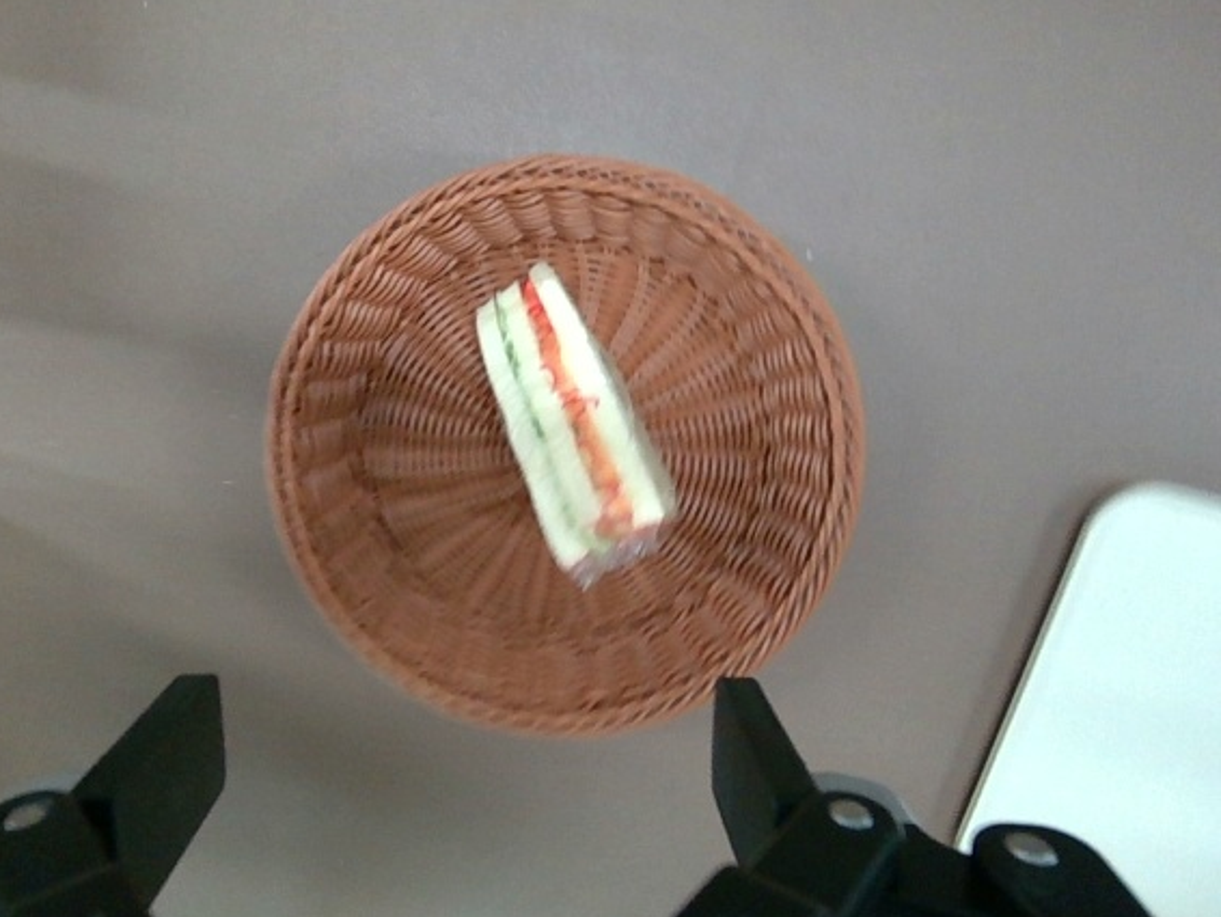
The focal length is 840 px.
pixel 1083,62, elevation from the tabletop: 0.0 cm
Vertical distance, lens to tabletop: 45.5 cm
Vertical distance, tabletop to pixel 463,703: 5.4 cm
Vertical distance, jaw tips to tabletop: 30.5 cm
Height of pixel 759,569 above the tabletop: 3.2 cm
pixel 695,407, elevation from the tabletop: 1.9 cm
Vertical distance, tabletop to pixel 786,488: 3.1 cm
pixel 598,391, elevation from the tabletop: 9.4 cm
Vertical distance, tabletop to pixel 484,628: 1.8 cm
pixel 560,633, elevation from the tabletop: 1.6 cm
